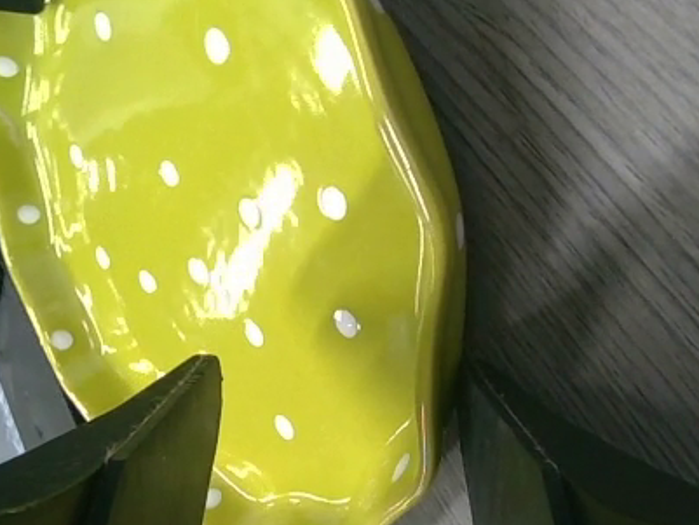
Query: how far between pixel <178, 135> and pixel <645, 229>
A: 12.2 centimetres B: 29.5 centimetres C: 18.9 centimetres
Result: A
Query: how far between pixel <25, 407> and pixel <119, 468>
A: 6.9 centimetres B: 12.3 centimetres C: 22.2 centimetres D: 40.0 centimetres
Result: D
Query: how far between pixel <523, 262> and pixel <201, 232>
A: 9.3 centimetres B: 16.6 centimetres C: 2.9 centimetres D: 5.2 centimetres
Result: A
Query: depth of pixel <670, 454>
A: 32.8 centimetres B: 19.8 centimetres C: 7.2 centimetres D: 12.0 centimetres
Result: D
